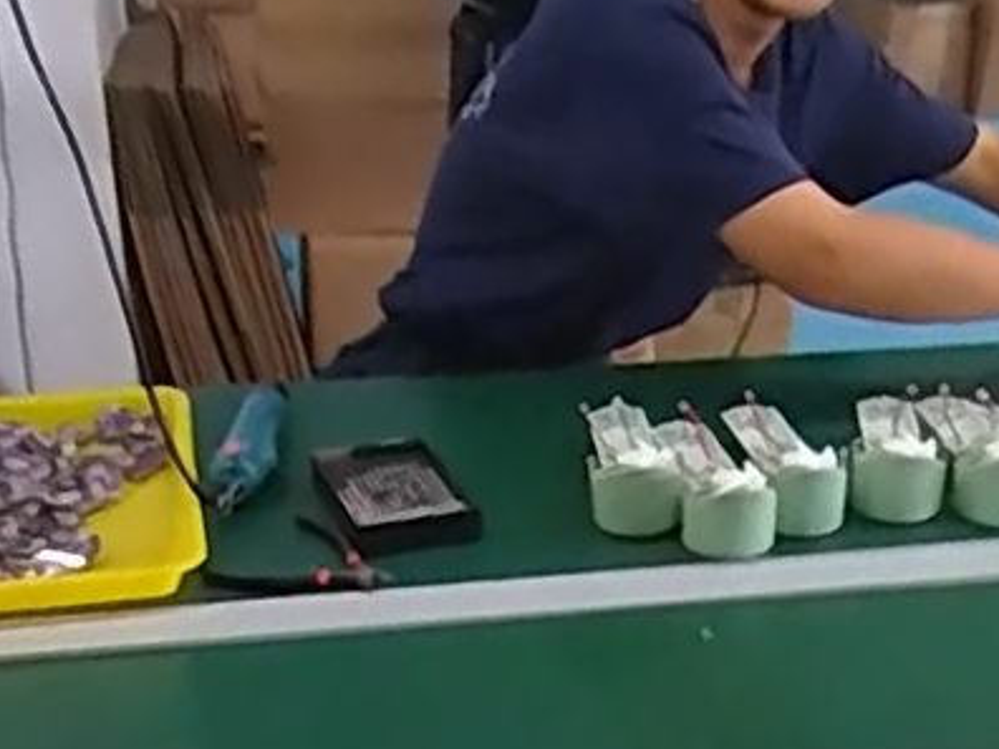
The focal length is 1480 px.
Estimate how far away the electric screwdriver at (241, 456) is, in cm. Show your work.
Edge pixels: (281, 388), (215, 511)
Actual size across the view: about 10.2 cm
Size in the image = sqrt((281 - 215)^2 + (511 - 388)^2) = 140 px
Distance = focal length * actual size / size in the image = 1480 * 10.2 / 140 = 107.8 cm
